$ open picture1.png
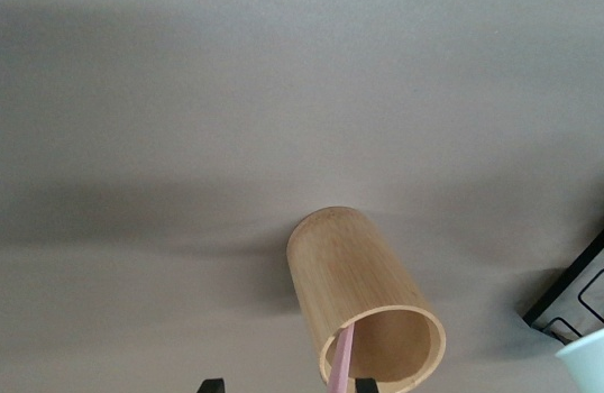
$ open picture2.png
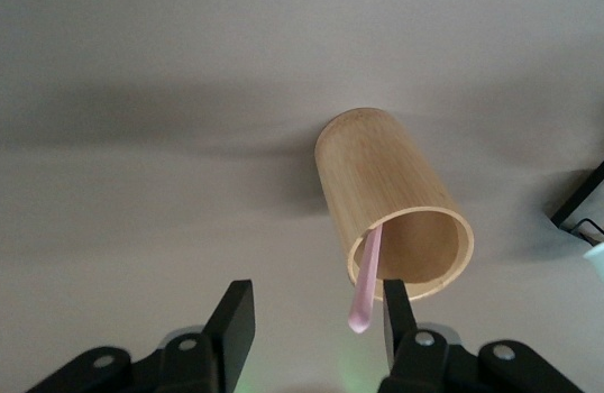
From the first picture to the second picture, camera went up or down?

Down.

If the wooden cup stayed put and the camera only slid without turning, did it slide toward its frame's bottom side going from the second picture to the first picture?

No.

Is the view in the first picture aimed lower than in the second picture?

No.

